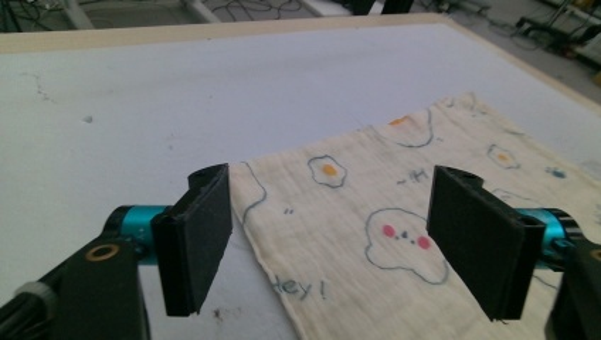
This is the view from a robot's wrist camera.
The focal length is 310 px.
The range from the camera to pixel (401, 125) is 28cm.
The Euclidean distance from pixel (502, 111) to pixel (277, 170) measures 28cm.
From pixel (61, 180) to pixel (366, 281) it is 18cm.
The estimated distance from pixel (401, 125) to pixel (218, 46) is 19cm.
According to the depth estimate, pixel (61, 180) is 17cm from the camera.
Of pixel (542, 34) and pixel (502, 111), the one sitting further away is pixel (542, 34).
